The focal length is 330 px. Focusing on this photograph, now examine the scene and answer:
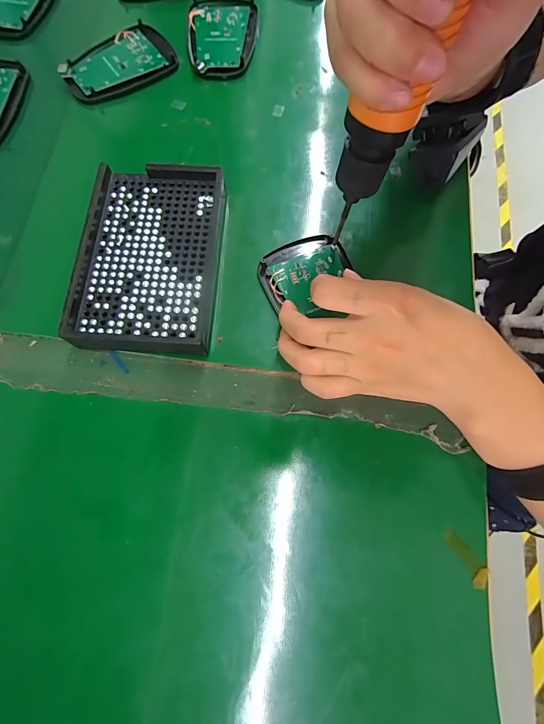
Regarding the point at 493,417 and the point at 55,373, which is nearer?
the point at 493,417

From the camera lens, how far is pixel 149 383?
225 mm

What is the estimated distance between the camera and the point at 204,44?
300 millimetres

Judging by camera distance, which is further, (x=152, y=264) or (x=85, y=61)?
(x=85, y=61)

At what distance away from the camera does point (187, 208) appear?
246 millimetres

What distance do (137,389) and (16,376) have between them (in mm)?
83

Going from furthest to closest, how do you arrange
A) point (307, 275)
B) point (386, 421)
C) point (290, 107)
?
point (290, 107) → point (307, 275) → point (386, 421)

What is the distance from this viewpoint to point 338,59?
0.139 meters

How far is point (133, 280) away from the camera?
0.754 feet

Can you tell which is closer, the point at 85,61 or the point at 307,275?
the point at 307,275

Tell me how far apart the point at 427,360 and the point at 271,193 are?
0.593 feet

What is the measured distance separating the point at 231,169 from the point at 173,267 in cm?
10.6

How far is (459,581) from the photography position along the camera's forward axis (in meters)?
0.195

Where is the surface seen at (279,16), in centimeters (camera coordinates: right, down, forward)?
(0.7, -33.6, 32.5)

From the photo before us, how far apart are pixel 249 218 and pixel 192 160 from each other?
2.98 inches

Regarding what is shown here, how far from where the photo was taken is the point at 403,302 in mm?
175

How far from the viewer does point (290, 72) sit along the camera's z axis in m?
0.301

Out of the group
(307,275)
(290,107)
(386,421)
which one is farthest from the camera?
(290,107)

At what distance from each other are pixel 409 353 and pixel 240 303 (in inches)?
4.70

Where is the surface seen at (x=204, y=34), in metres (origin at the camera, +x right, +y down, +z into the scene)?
(-0.061, -0.299, 0.306)

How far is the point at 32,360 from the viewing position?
0.757 feet

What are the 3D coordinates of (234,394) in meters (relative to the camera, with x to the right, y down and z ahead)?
(-0.025, 0.022, 0.223)

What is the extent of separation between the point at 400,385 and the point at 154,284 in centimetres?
17.2
